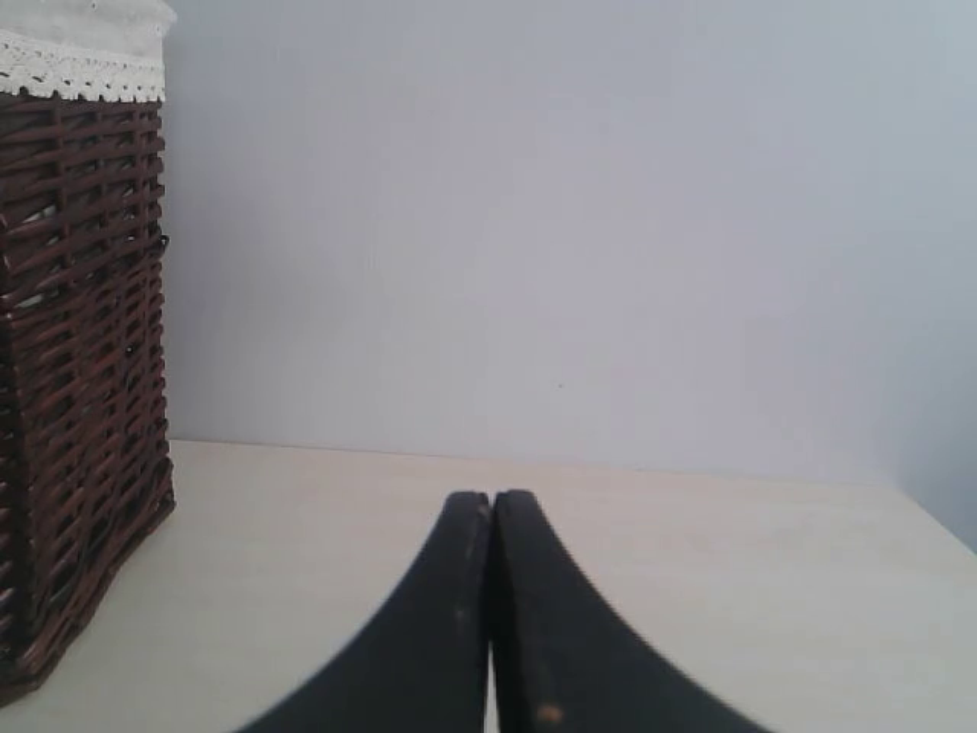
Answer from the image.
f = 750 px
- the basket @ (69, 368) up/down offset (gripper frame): down by 81 mm
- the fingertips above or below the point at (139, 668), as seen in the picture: above
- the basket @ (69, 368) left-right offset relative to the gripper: left by 217 mm
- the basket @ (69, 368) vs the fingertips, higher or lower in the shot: higher
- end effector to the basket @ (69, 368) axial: 270 mm
